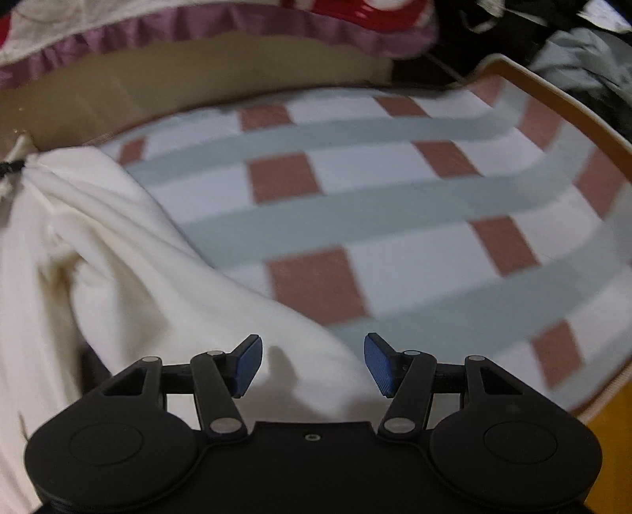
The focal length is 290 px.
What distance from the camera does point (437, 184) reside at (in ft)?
0.94

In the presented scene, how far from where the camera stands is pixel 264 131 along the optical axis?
1.092ft

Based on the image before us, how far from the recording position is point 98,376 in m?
0.18

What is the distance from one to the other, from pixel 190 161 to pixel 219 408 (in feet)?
1.03

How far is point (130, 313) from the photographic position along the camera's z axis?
18.8 centimetres

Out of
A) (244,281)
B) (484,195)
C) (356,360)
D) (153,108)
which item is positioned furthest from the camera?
(153,108)

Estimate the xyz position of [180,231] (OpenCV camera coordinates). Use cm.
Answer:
(-12.1, -3.9, 25.3)

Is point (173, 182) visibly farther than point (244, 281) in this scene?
Yes

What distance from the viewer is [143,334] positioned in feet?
0.61

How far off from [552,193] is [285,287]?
13.64 inches

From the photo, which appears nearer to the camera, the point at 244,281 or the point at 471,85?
the point at 244,281

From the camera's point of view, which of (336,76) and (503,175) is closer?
(503,175)

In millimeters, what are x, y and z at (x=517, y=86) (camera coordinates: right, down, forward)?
(305, -274, 291)

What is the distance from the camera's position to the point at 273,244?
0.24 m

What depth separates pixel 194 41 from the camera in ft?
0.95

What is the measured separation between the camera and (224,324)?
0.19 m

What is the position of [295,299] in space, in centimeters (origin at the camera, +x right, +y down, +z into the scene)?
(-1.2, 2.0, 22.0)

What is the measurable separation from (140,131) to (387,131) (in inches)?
14.01

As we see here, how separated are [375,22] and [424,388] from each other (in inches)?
16.88

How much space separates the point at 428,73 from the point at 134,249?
54.2cm

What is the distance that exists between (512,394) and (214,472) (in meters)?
0.08

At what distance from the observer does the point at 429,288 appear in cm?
22.5

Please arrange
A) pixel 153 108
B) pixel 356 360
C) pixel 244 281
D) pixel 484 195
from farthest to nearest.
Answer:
pixel 153 108
pixel 484 195
pixel 244 281
pixel 356 360
